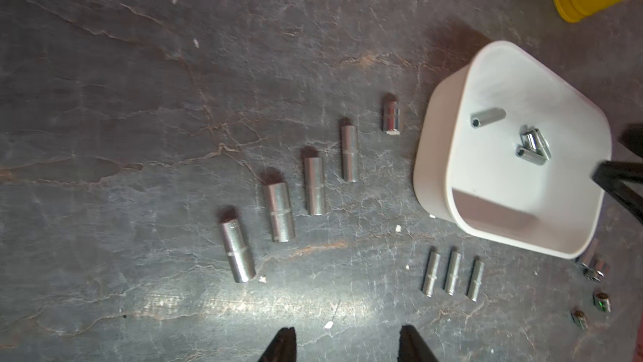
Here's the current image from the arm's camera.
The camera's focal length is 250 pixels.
(1) Scrolling through this picture from its lower end, which of the slim socket located at x=314, y=162 or the long silver socket located at x=238, y=253 do you come across first?
Solution: The long silver socket.
(2) If the long silver socket located at x=238, y=253 is tapped gently on its left side as the camera sees it, so it shifts a bit, are the shorter socket located at x=433, y=266 and the long silver socket located at x=238, y=253 closer together or further apart afterwards?
Solution: Closer together.
(3) Suppose a depth sensor read the shorter socket located at x=433, y=266 as exactly as far away as the long silver socket located at x=238, y=253, and the reading for the long silver socket located at x=238, y=253 was accurate. Was the reading for the shorter socket located at x=433, y=266 too high or too low?
Solution: Too low.
(4) If a robot cleared objects in order of distance from the camera, nearest first, would the shorter socket located at x=433, y=266 be cleared before the long silver socket located at x=238, y=253?
Solution: No.
(5) Looking through the back of a transparency of this image, is the long silver socket located at x=238, y=253 on the right or left of the shorter socket located at x=433, y=266?
Solution: Right.
